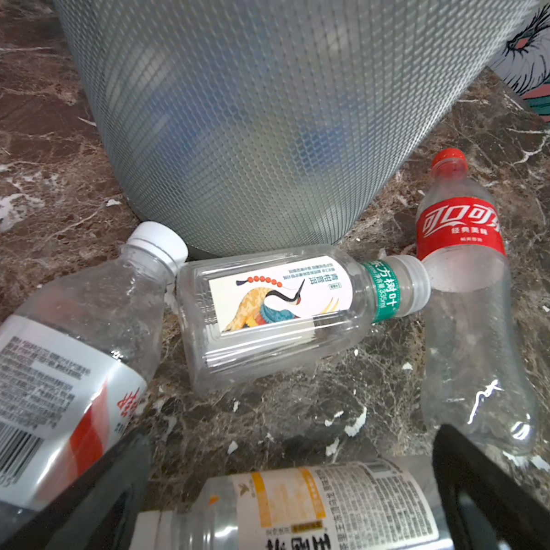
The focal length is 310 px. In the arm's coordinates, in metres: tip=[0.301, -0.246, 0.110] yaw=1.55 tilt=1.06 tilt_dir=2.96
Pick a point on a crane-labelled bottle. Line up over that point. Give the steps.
Crane-labelled bottle: at (287, 305)
Spot straight below the gripper: (238, 460)
Gap right in the picture ~ 0.010 m
Gap up in the picture ~ 0.060 m
Picture right, in the arm's axes = (cos(yaw), sin(yaw)) = (cos(1.55), sin(1.55)) = (0.021, 1.000)
Picture up, in the arm's axes = (-sin(yaw), cos(yaw)) = (-1.000, 0.021)
Move = gap right * picture right + gap up * picture up = 0.010 * (0.021, 1.000) + 0.060 * (-1.000, 0.021) = (-0.060, 0.011) m
Target = tip + move = (0.301, -0.246) + (-0.060, 0.011) = (0.241, -0.235) m
Distance to move = sqrt((-0.060)**2 + 0.011**2) = 0.061 m
Lined up already (within 0.02 m)? 0.061 >= 0.02, so no
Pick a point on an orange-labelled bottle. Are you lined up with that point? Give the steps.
Orange-labelled bottle: at (310, 504)
Spot straight below the gripper: (238, 460)
Gap right in the picture ~ 0.023 m
Gap up in the picture ~ -0.018 m
Picture right, in the arm's axes = (cos(yaw), sin(yaw)) = (cos(1.55), sin(1.55)) = (0.021, 1.000)
Picture up, in the arm's axes = (-sin(yaw), cos(yaw)) = (-1.000, 0.021)
Move = gap right * picture right + gap up * picture up = 0.023 * (0.021, 1.000) + (-0.018) * (-1.000, 0.021) = (0.018, 0.023) m
Target = tip + move = (0.301, -0.246) + (0.018, 0.023) = (0.319, -0.223) m
Distance to move = sqrt(0.018**2 + 0.023**2) = 0.029 m
Lined up (within 0.02 m)? 0.029 >= 0.02, so no
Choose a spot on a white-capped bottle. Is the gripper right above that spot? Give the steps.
White-capped bottle: at (39, 381)
Spot straight below the gripper: (238, 460)
Gap right in the picture ~ -0.084 m
Gap up in the picture ~ 0.020 m
Picture right, in the arm's axes = (cos(yaw), sin(yaw)) = (cos(1.55), sin(1.55)) = (0.021, 1.000)
Picture up, in the arm's axes = (-sin(yaw), cos(yaw)) = (-1.000, 0.021)
Move = gap right * picture right + gap up * picture up = -0.084 * (0.021, 1.000) + 0.020 * (-1.000, 0.021) = (-0.022, -0.084) m
Target = tip + move = (0.301, -0.246) + (-0.022, -0.084) = (0.279, -0.330) m
Distance to move = sqrt((-0.022)**2 + (-0.084)**2) = 0.087 m
Lined up (within 0.02 m)? 0.087 >= 0.02, so no
